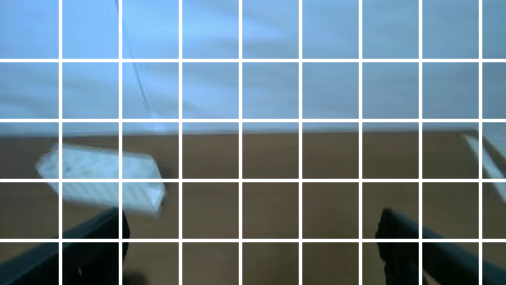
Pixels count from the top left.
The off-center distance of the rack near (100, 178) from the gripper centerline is 268 millimeters to the left.
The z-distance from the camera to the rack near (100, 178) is 424 millimeters.
